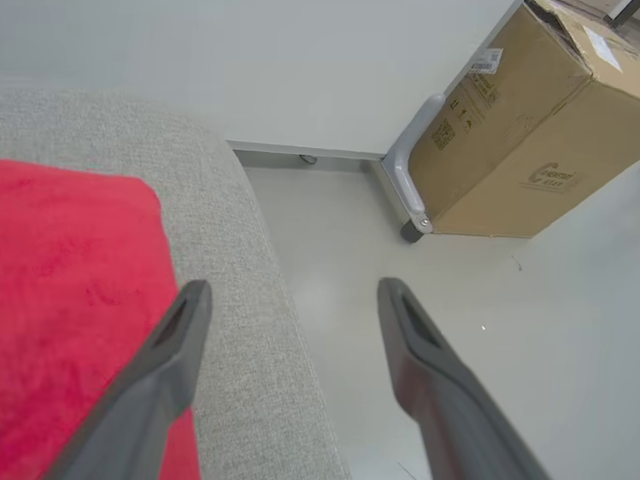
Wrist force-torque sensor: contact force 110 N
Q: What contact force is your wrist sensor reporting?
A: 110 N
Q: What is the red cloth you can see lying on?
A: The red cloth is lying on a grey fabric-covered surface.
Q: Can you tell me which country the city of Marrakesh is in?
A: Morocco
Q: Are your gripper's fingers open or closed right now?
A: Open
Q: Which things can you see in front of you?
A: I can see a red cloth, a grey fabric surface, a cardboard box, a white panel with a metal leg, and a pale floor.
Q: From the camera, how far is point (531,410)? Give it in centimeters. Round it.
A: 73
Q: Which is closer: point (143,23), the cardboard box located at (543,123)?
A: point (143,23)
